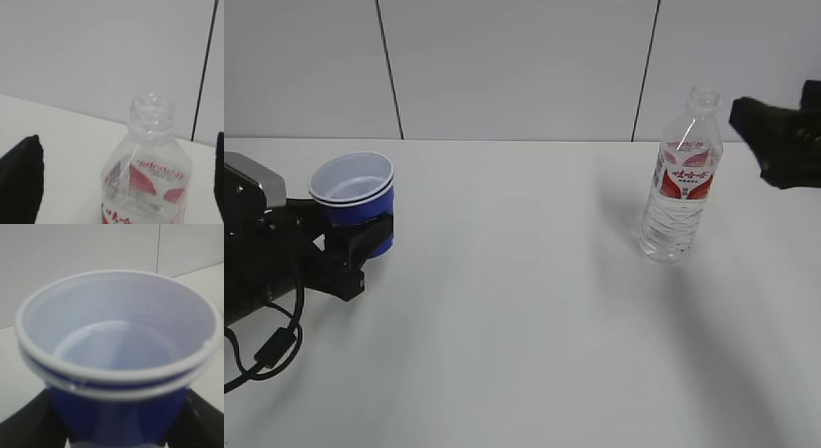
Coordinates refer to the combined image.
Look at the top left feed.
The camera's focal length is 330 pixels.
(1) Estimate how far from the lens the bottle near x=143, y=194 is. Give it in cm. Reply in plain English.
Solution: The bottle near x=143, y=194 sits about 22.2 centimetres away.
(2) Say the move that gets the fingers lined up with the bottle near x=143, y=194. Give it in cm. Reply in plain English.
Solution: 1.1 centimetres to the right and 8.4 centimetres down in the tool frame.
